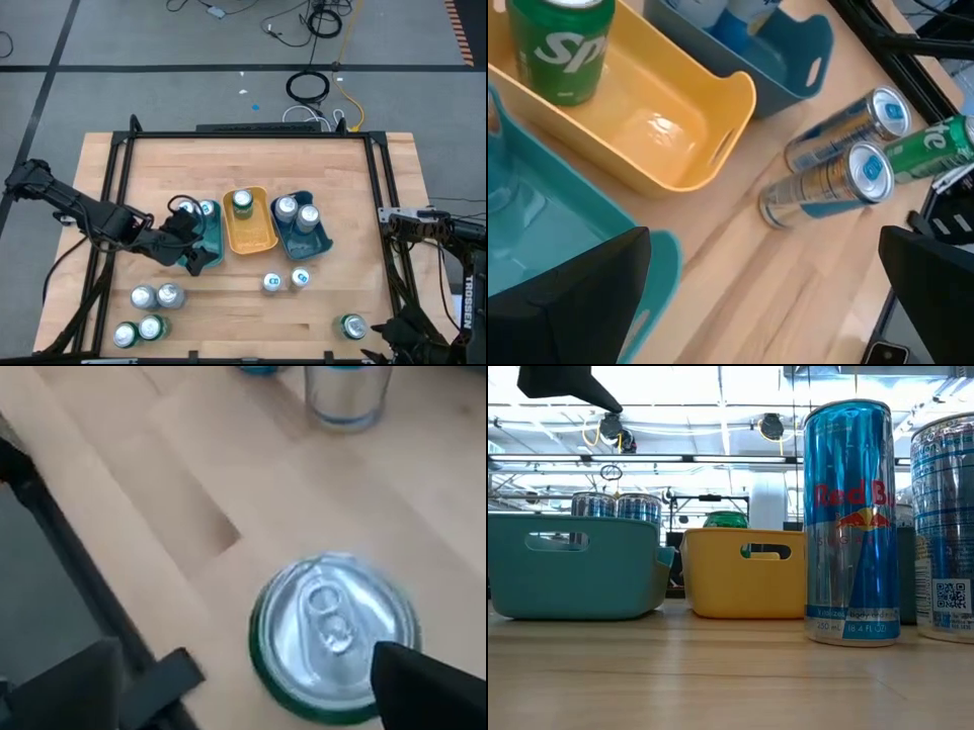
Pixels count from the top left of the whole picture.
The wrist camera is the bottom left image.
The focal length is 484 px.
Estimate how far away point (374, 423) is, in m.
0.323
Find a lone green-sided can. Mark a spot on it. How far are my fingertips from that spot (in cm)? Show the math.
Where the fingertips would meet: pixel (248, 654), depth ≈ 10.9 cm
Lone green-sided can: pixel (335, 635), depth ≈ 16.9 cm
Forward = object depth − fingertip depth = 16.9 − 10.9 = 6.0 cm
Right of the fingertips ≈ 3.6 cm
Down from the fingertips ≈ 0.4 cm
Distance = √(forward² + right² + down²) = √(6.0² + 3.6² + 0.4²) = 7.0 cm
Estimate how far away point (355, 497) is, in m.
0.310
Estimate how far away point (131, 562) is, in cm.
32.9
